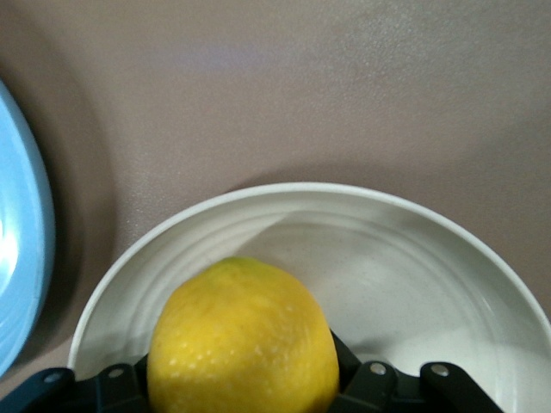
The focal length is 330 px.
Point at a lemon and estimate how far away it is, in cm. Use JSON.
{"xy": [242, 342], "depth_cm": 9.6}
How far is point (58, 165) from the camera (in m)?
0.144
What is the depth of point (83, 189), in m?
0.145
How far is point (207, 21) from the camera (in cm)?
12.8
